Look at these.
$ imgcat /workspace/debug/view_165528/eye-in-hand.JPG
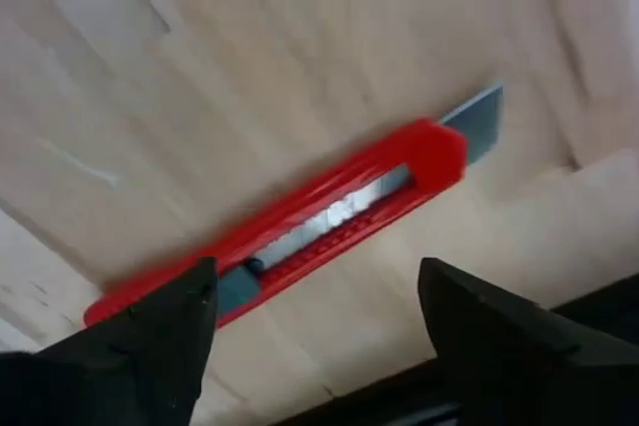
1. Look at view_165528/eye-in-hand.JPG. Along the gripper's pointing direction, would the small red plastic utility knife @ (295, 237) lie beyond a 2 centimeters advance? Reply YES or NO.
YES.
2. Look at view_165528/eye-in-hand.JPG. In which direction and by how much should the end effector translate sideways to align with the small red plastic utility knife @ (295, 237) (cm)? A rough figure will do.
Should be 1 centimeter to the left.
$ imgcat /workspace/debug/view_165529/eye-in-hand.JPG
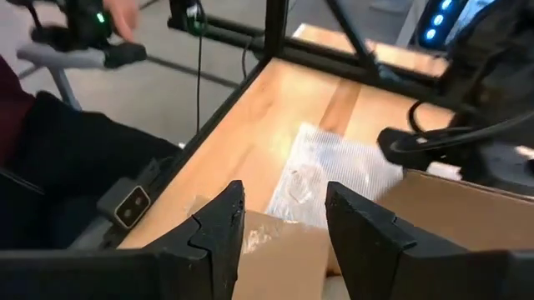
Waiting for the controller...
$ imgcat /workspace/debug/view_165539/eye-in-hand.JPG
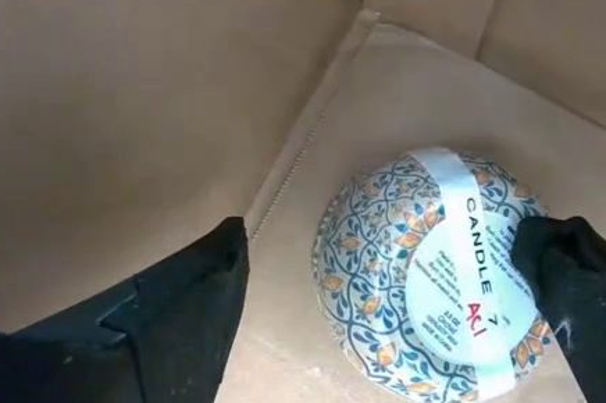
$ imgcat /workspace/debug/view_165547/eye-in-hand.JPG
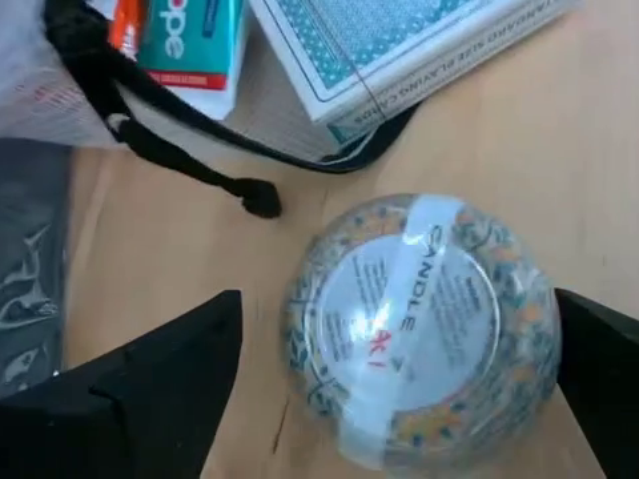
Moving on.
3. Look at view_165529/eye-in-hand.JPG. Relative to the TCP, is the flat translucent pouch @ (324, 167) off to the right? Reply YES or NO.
YES.
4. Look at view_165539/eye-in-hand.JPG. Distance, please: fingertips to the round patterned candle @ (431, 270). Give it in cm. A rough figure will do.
1 centimeter.
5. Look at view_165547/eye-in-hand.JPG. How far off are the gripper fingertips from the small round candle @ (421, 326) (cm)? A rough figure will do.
The fingertips are 2 centimeters from the small round candle @ (421, 326).
